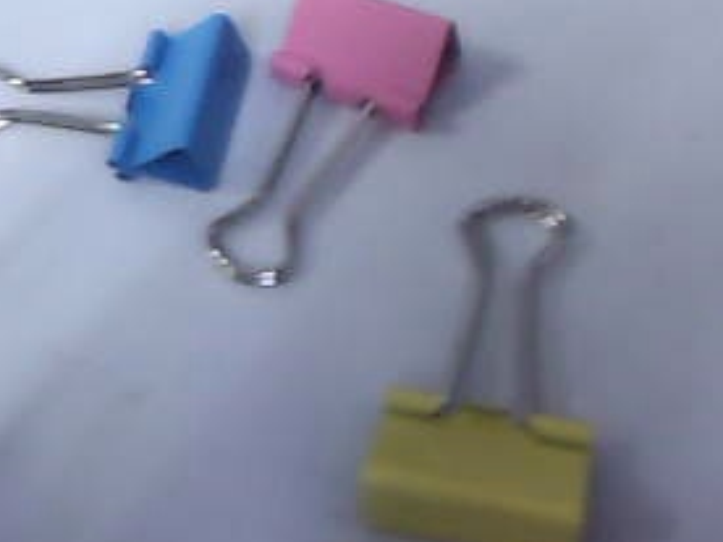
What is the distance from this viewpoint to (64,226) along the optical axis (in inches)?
6.95

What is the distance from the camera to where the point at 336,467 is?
0.155 m

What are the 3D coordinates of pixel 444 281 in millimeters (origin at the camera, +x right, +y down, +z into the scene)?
(11, 1, 166)

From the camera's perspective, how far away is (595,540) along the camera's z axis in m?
0.148

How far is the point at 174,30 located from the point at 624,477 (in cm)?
9.9

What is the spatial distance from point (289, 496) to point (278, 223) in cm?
4.0

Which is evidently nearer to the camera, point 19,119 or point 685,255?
point 685,255

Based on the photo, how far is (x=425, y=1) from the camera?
7.49 inches

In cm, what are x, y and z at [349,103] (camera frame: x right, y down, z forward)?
(-0.2, -2.5, 18.0)

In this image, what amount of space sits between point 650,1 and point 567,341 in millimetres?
59

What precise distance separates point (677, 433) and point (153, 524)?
0.217 feet

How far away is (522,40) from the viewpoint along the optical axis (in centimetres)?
18.4

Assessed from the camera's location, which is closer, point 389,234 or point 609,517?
point 609,517

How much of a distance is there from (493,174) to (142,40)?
0.063 metres

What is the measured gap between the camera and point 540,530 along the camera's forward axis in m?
0.142

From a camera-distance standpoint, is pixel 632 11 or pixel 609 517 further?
pixel 632 11

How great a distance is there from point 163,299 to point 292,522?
1.46 inches

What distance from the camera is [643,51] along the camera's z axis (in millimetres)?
181

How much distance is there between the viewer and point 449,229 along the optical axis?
0.170m

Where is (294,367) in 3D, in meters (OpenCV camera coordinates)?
(-0.009, 0.013, 0.162)

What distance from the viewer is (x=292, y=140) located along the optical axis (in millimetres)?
179
